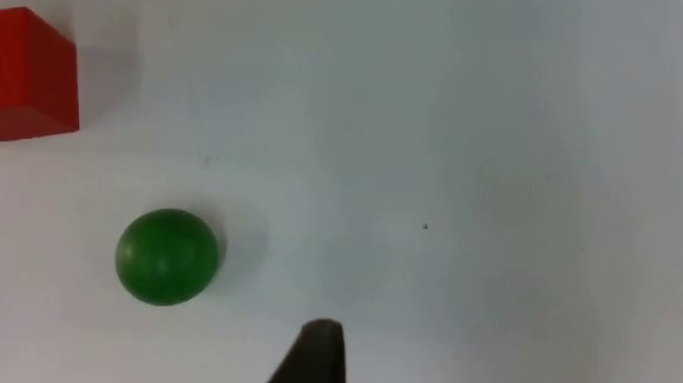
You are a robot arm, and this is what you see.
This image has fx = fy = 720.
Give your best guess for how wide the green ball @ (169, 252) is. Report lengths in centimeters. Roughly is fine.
4

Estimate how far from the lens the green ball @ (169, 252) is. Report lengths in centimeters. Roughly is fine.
32

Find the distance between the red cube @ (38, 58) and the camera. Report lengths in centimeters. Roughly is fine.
34

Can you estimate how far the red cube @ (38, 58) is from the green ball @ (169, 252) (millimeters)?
113

